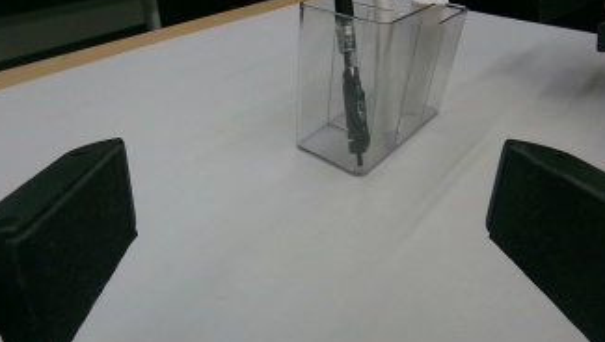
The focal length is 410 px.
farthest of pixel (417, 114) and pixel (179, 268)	Pixel (417, 114).
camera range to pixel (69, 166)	0.075 m.
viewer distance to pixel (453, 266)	0.216 m.
